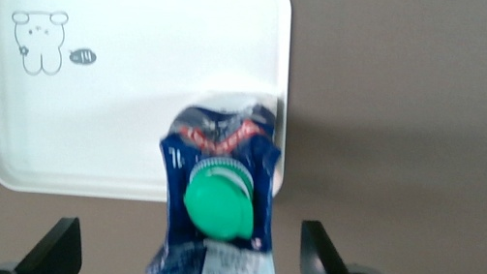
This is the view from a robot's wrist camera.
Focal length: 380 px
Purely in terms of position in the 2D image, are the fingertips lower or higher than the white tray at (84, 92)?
lower

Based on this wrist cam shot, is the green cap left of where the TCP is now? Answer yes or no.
no

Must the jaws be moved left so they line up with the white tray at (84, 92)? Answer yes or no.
yes

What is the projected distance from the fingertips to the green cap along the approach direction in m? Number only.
0.027

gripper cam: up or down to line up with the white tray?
up

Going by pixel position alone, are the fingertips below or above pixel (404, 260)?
above

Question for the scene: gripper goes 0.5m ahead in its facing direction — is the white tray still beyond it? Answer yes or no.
no

